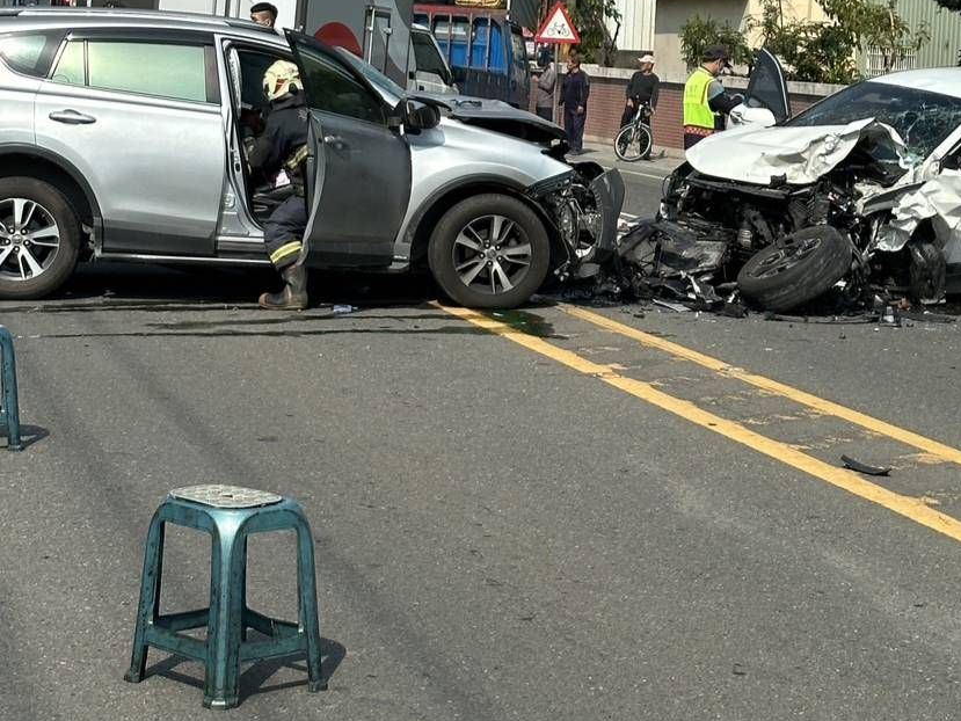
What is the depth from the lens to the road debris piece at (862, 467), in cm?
776.8
